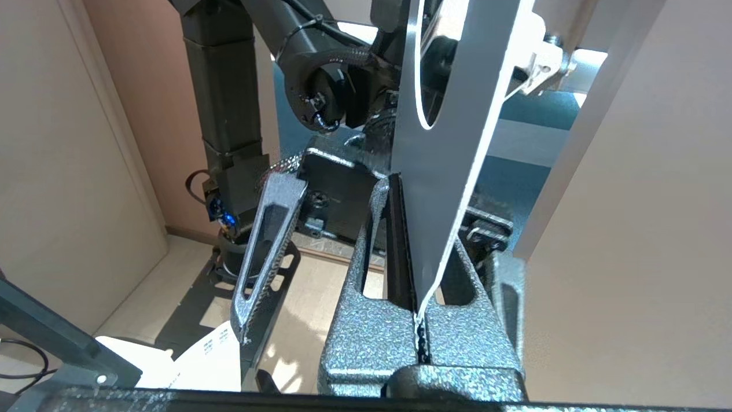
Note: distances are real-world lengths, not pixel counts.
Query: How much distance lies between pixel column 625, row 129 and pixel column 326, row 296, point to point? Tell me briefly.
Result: Somewhere around 94.4 cm.
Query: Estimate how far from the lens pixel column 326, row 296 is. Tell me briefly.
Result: Roughly 124.7 cm from the viewpoint.
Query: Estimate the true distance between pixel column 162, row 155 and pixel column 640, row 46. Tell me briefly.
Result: It's about 117.6 cm.
